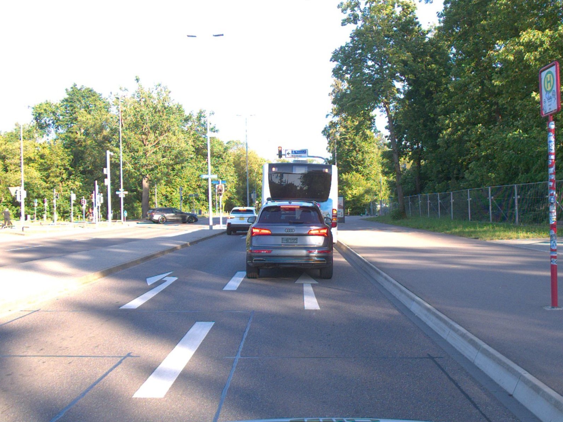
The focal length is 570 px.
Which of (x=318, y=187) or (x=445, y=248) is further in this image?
(x=318, y=187)

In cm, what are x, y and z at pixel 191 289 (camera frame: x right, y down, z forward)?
(-166, 138, 1058)

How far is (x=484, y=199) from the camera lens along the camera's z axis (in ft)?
108

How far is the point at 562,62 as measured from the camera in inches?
278

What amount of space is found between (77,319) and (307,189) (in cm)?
1157

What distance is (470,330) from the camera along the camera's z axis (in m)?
6.26

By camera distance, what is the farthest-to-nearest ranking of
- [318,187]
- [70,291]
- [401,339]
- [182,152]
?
[182,152], [318,187], [70,291], [401,339]

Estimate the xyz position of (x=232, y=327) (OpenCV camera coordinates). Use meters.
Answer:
(-0.61, 1.40, 7.17)

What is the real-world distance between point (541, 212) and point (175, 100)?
5311cm

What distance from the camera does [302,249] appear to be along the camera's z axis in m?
11.5

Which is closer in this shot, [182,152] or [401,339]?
[401,339]

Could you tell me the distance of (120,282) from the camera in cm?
1154

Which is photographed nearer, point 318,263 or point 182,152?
point 318,263

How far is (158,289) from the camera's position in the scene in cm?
1054

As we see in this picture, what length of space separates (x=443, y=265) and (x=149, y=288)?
6.37m

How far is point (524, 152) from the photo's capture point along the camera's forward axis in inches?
1040

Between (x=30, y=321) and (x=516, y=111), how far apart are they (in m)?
30.9

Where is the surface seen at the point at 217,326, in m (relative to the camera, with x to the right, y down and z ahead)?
(-0.81, 1.41, 7.29)

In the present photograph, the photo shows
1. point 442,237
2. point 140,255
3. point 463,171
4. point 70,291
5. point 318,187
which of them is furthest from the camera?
point 463,171

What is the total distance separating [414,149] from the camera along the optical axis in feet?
172

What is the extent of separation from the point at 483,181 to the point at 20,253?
2557cm

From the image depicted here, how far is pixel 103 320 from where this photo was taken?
7756 mm

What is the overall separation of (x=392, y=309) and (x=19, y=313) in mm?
5420
